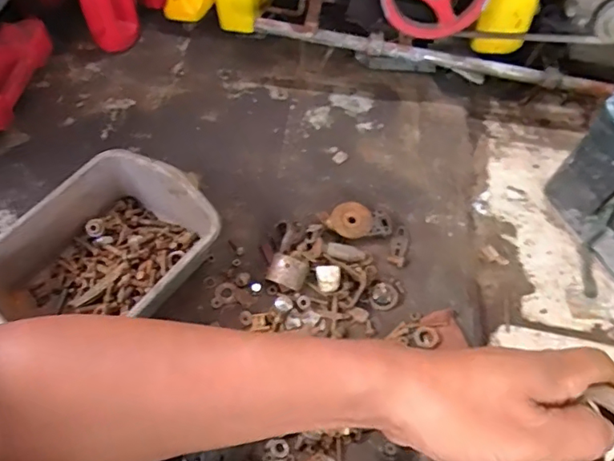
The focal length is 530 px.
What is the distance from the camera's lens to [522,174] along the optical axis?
1.043 metres

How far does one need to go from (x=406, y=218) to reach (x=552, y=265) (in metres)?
0.253

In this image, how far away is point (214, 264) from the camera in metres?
0.880

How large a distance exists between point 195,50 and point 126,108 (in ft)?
0.677

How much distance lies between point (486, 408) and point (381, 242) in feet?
2.191

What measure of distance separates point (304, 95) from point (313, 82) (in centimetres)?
3.7

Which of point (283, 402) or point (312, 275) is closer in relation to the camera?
point (283, 402)

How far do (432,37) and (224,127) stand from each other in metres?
0.422

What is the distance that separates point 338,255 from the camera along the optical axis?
88.1 cm

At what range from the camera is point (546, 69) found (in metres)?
1.025

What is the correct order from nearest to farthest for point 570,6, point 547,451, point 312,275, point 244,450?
point 547,451 → point 244,450 → point 312,275 → point 570,6

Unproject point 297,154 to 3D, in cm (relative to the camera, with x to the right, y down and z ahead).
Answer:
(-2.0, -14.5, 101.5)

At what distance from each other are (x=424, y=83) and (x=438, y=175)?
8.14 inches

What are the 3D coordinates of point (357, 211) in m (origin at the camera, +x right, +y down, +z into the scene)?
(0.085, -0.034, 0.940)

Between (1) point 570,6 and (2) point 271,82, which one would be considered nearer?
(1) point 570,6

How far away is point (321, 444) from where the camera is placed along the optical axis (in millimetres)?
746

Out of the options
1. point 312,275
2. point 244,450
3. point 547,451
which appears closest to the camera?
point 547,451

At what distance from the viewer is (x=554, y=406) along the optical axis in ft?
0.883

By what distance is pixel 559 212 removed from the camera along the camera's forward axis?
1.000 meters

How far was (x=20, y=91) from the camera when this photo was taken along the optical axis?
3.099 feet

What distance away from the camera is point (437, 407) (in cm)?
26.2

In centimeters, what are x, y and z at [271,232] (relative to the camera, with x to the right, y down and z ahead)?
(-6.4, 0.4, 91.7)

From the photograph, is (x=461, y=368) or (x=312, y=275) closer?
(x=461, y=368)
